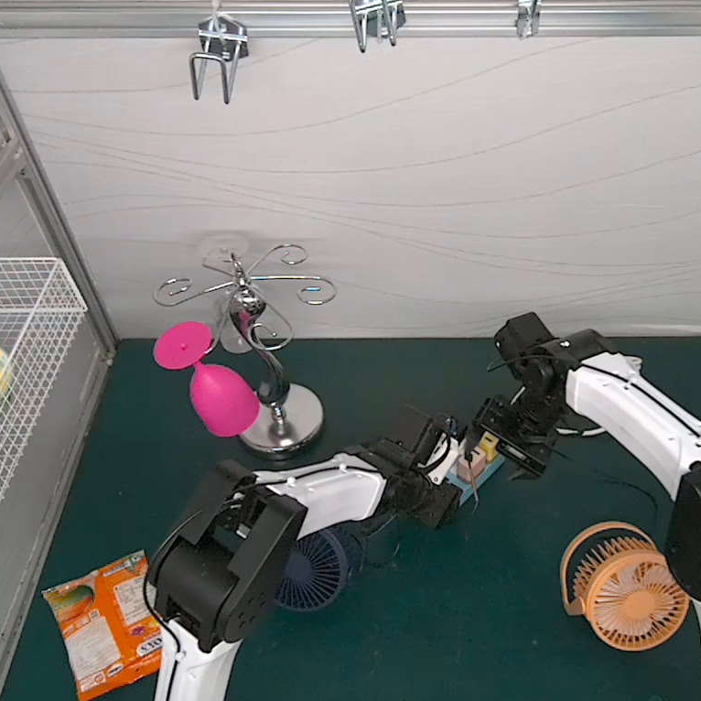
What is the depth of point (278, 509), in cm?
55.3
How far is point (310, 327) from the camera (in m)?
1.229
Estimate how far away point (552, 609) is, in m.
0.916
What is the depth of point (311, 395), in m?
1.140
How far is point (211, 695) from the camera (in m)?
0.612
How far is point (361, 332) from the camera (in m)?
1.239
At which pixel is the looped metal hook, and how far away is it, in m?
(378, 12), 0.782 m
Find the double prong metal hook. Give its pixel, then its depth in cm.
(224, 38), 80.3 cm
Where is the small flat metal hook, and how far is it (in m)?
(529, 13), 0.803 m
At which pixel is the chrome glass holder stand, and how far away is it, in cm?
(288, 417), 111.9 cm
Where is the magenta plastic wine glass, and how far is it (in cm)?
(224, 404), 93.5 cm
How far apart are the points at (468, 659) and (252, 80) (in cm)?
82.1
